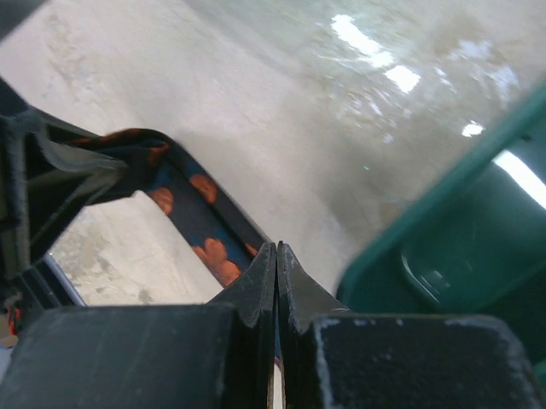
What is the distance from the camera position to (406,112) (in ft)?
0.577

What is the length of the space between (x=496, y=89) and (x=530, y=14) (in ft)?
0.107

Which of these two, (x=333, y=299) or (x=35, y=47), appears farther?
(x=35, y=47)

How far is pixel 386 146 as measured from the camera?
0.182 meters

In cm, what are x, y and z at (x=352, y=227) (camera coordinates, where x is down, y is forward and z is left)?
(1.0, 19.7, -4.3)

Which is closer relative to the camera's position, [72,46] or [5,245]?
[5,245]

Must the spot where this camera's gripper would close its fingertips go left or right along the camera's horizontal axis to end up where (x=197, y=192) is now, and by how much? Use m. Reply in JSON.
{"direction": "left", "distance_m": 0.057}

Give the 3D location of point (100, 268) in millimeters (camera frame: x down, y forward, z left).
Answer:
(54, 307, 165)

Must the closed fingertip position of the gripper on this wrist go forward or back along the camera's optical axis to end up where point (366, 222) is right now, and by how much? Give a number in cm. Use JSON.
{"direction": "forward", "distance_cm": 4.3}

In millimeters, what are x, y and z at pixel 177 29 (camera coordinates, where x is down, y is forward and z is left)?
(-126, 232, 71)

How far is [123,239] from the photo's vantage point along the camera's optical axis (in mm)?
287

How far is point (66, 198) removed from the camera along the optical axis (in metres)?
0.162

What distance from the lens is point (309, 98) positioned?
0.649 ft

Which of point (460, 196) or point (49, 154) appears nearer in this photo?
point (49, 154)

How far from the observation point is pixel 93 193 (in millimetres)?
191

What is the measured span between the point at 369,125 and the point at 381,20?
55 mm

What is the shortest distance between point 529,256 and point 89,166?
8.42 inches

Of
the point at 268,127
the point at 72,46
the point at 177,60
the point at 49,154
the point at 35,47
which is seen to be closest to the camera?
the point at 49,154

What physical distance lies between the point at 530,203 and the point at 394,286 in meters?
0.074

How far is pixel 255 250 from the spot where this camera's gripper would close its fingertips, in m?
0.075

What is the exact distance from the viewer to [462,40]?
0.160 metres

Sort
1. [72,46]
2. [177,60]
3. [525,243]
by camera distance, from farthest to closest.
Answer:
[72,46] → [177,60] → [525,243]

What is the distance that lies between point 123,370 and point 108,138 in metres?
0.196

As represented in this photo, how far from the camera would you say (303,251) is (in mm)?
213

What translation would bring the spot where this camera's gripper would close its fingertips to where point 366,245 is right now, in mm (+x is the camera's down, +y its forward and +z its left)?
(3, 44, -51)

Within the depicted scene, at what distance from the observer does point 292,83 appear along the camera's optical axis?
0.201 m
